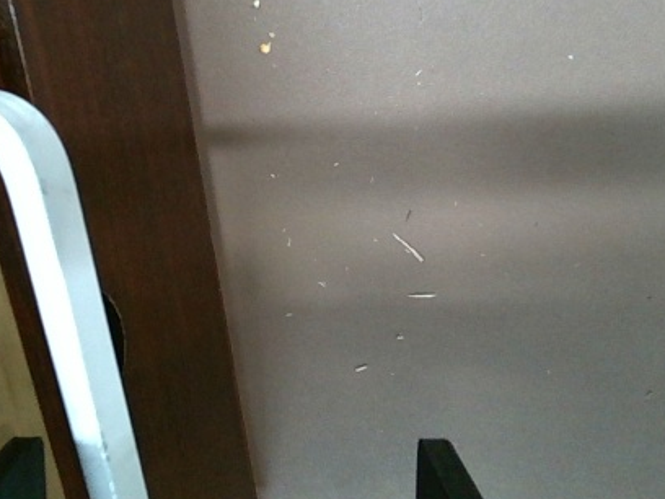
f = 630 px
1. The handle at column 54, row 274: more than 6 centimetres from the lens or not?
Yes.
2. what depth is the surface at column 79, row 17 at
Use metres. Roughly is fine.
0.18 metres from the camera.
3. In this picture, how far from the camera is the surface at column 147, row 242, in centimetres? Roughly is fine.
Approximately 22 centimetres.
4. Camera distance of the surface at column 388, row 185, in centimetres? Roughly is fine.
Looks like 26 centimetres.
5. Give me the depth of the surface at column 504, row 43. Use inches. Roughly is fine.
Depth: 9 inches.
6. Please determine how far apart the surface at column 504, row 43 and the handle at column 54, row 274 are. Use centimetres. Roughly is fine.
Around 19 centimetres, point to point.
